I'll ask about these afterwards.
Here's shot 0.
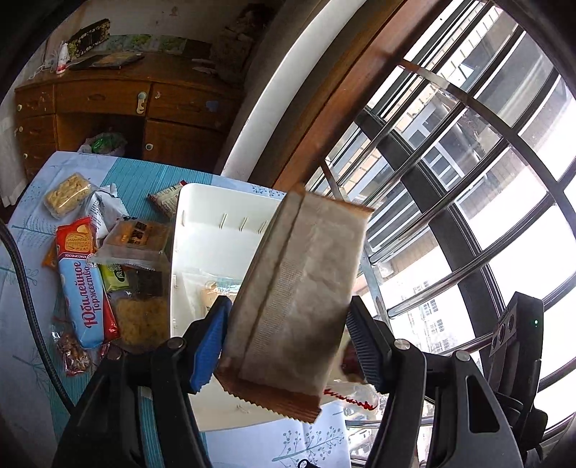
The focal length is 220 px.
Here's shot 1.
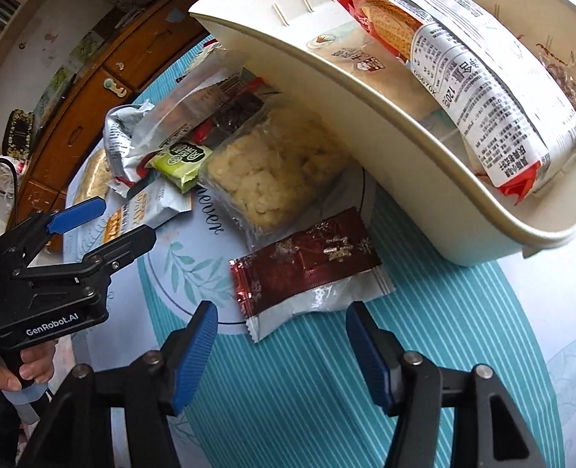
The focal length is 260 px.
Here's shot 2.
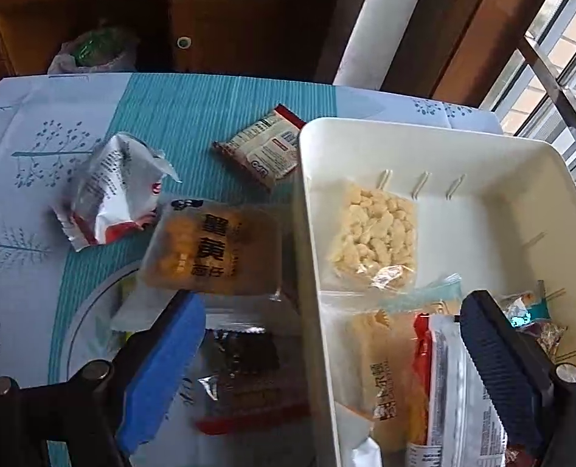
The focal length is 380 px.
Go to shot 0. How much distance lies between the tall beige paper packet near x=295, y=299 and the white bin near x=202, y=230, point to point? 31.0 cm.
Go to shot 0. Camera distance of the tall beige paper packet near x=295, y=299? 10.2 cm.
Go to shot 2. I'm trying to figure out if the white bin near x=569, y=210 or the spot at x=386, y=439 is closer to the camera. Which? The spot at x=386, y=439.
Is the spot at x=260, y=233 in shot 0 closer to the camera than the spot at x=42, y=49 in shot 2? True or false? True.
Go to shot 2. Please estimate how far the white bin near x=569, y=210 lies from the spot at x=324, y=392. 26.3 cm.
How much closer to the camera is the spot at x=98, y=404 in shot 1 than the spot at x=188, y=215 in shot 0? 29.3 cm.
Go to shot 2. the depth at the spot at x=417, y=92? 62.9 cm.
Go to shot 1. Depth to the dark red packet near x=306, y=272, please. 14.4 cm.
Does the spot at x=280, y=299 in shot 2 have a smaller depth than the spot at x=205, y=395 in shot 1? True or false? False.
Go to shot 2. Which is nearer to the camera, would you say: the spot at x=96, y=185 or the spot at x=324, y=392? The spot at x=324, y=392.
